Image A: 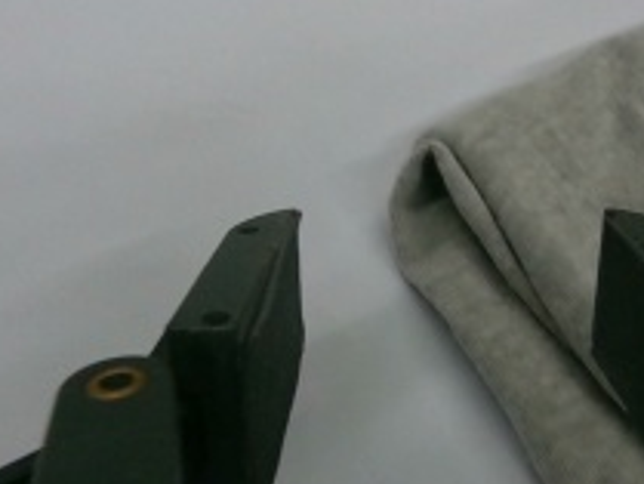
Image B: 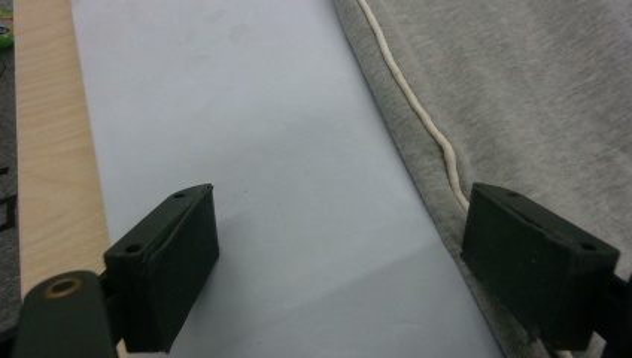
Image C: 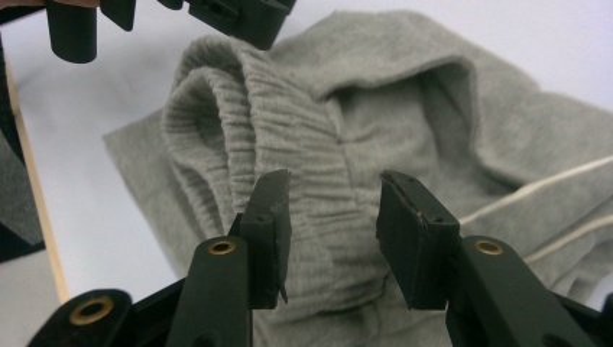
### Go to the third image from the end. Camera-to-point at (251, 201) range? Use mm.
approximately 152 mm

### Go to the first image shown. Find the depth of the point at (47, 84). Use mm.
approximately 164 mm

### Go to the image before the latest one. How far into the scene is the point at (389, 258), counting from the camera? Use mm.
approximately 117 mm

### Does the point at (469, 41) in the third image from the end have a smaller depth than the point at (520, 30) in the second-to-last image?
no

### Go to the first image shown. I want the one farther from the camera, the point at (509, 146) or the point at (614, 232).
the point at (509, 146)

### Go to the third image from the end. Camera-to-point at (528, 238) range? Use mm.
approximately 130 mm

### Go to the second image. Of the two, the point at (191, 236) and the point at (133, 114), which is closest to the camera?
the point at (191, 236)

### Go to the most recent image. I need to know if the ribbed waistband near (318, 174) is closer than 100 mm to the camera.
no

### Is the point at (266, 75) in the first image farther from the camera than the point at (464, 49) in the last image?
no

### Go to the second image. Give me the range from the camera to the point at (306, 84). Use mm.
approximately 147 mm

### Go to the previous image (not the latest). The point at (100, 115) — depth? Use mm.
approximately 148 mm

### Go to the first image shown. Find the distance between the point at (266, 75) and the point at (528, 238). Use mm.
approximately 80 mm

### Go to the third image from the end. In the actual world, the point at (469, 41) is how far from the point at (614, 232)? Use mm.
approximately 113 mm

